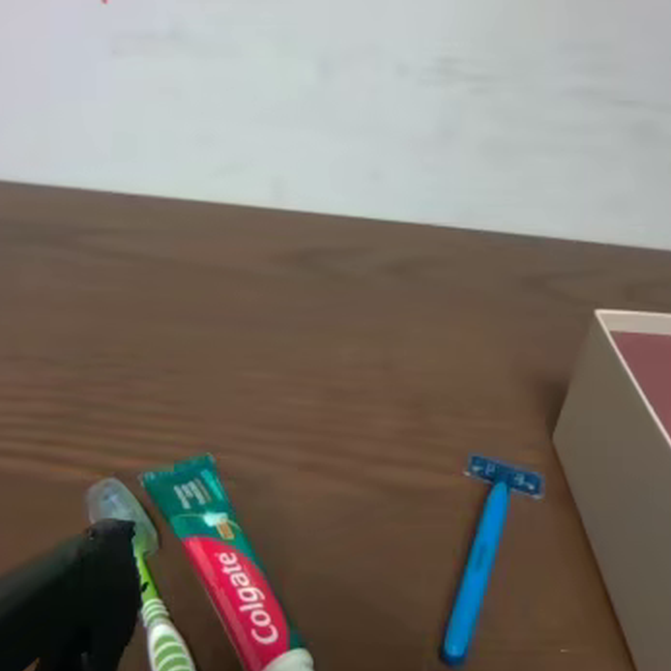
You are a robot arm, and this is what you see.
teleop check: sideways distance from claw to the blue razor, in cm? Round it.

right 4 cm

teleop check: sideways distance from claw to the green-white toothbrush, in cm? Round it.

left 13 cm

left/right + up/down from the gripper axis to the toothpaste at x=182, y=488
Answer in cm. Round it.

left 11 cm, down 12 cm

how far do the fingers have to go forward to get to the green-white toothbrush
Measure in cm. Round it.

13 cm

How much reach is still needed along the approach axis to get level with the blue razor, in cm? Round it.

19 cm

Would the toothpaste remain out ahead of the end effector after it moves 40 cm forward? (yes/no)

no

